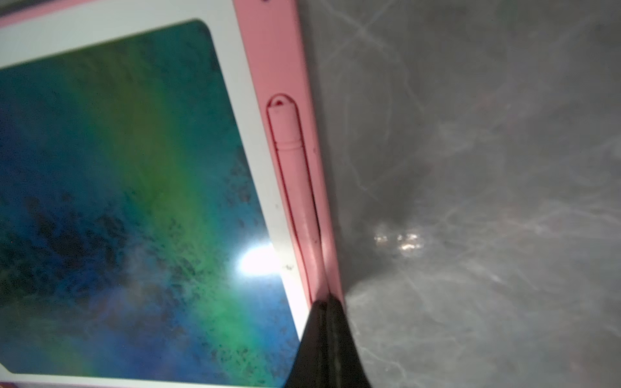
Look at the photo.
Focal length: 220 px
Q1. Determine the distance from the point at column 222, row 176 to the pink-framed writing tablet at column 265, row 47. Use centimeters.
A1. Roughly 4.0 centimeters.

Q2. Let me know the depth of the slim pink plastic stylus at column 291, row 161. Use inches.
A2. The slim pink plastic stylus at column 291, row 161 sits about 2.7 inches away.

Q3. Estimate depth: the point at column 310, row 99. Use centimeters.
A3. Its depth is about 6.3 centimeters.

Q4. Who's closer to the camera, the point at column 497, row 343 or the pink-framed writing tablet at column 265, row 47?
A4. That's the pink-framed writing tablet at column 265, row 47.

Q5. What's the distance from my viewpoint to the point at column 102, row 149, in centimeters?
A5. 7.6 centimeters from the camera.

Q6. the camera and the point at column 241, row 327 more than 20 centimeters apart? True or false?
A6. false

